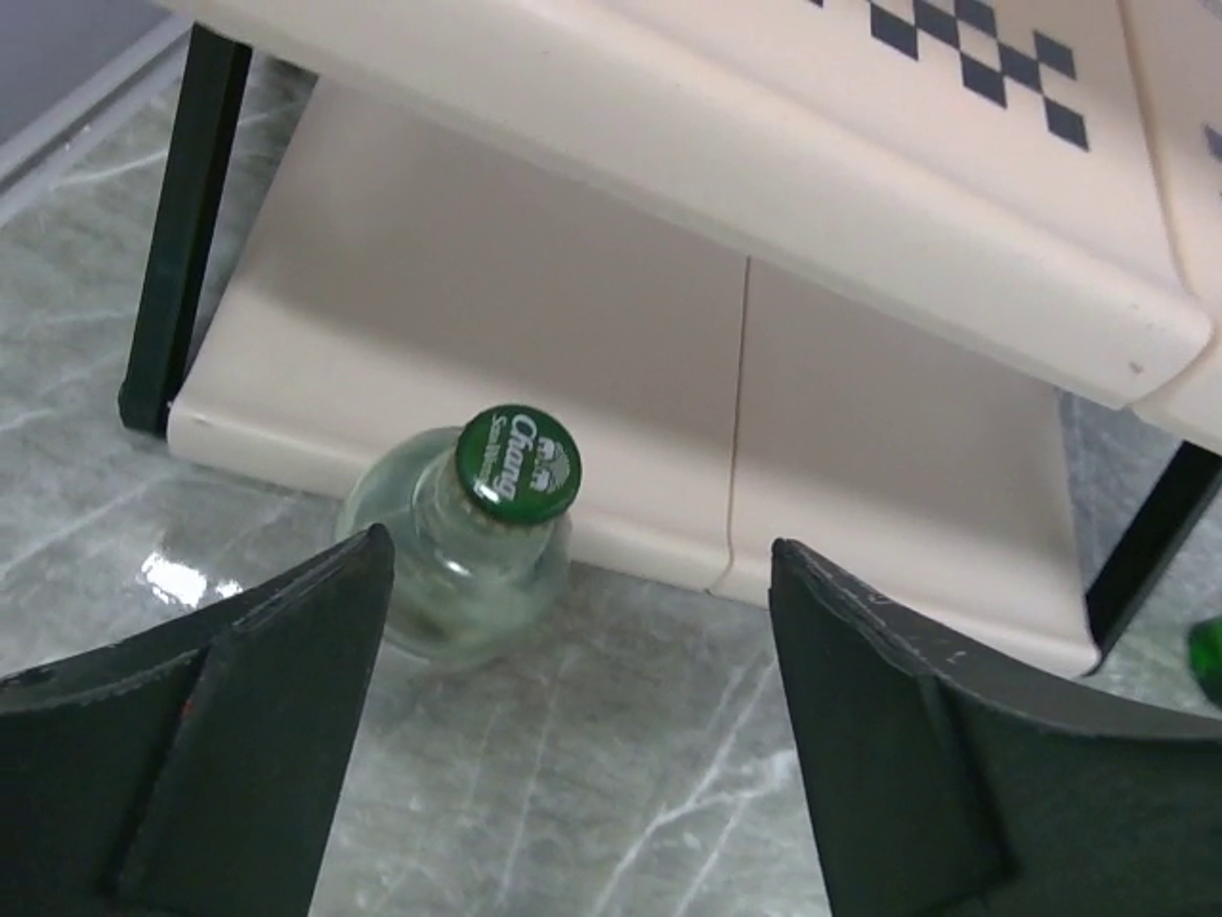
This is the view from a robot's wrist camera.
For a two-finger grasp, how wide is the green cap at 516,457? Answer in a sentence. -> I'd estimate 2.6 centimetres.
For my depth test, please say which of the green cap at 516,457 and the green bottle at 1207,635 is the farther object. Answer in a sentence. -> The green bottle is further.
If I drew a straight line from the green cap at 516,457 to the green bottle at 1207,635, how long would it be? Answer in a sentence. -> The distance is about 52.3 centimetres.
